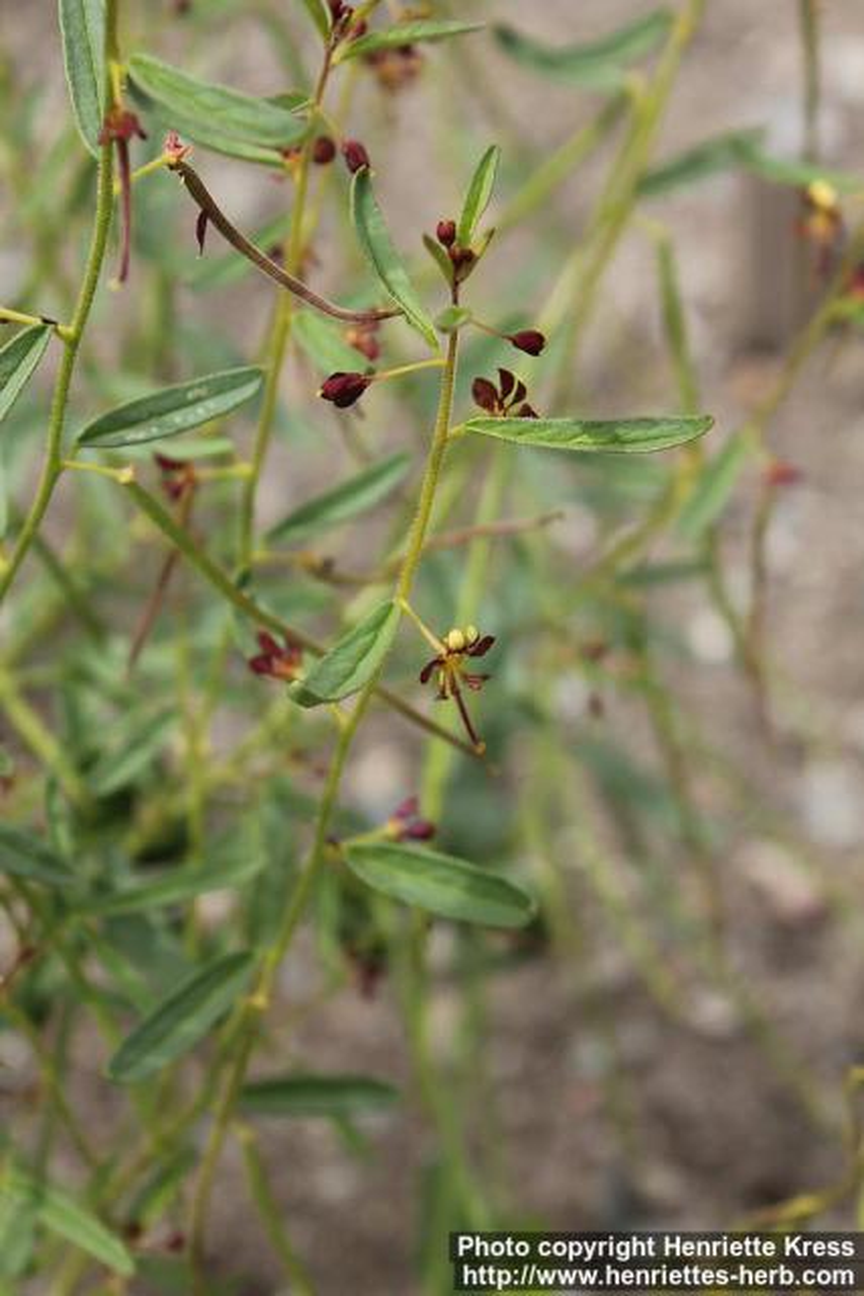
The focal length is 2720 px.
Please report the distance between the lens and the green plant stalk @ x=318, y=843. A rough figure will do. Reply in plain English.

The estimated depth of the green plant stalk @ x=318, y=843 from the camera is 39 centimeters.

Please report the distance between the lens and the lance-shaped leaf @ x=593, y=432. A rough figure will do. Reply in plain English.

The estimated depth of the lance-shaped leaf @ x=593, y=432 from the camera is 34 centimeters.

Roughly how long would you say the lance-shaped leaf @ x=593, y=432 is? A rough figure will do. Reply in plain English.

The actual length of the lance-shaped leaf @ x=593, y=432 is close to 3 centimeters.

